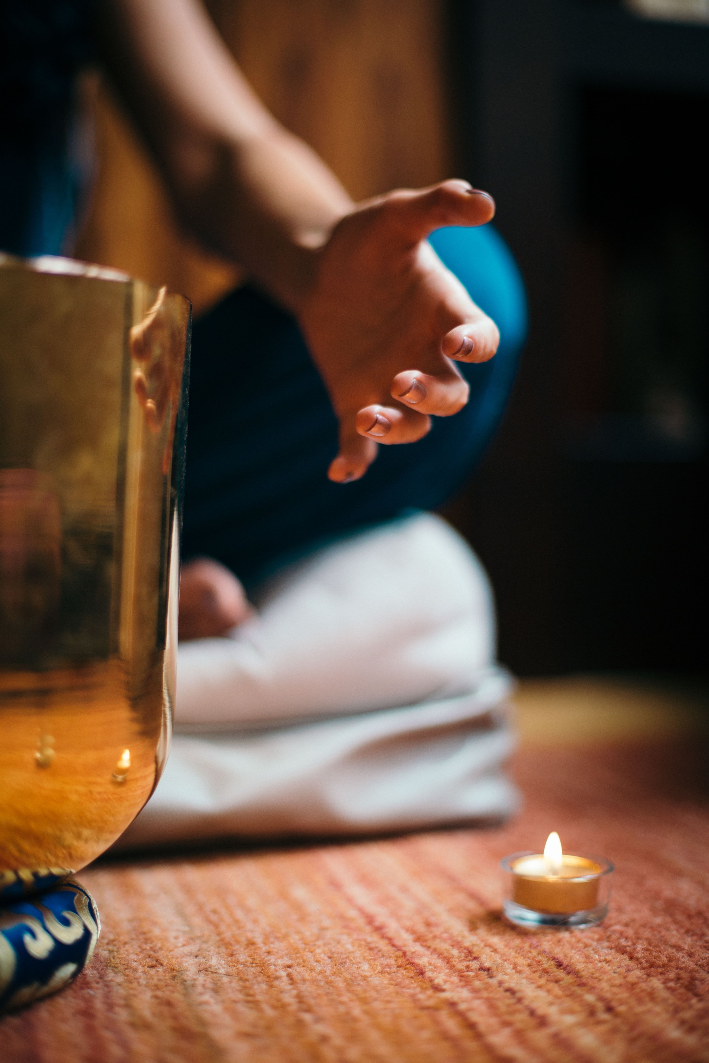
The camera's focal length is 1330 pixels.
I need to know which of the white cloth cushion at pixel 346,700 and the tea light candle at pixel 556,888 is farther from the camera.
white cloth cushion

Which one is deeper in the image, point 69,455 or point 279,412?
point 279,412

Find the real distance, not the image one, between the tea light candle at pixel 556,888 and the white cloth cushion at pixel 346,700. In cm, please. Number only.
18.3

Report the depth value at point 12,856. In cm, please. Number only.
46.0

How much distance separates the camera from point 253,355 (cm)? Number only.
74.2

distance point 279,412 and point 12,856
In cm, please. Number only.
33.7

Not the pixel distance, the real one: how far is point 69,455 from point 253,355 (cm)? Number only.
30.8

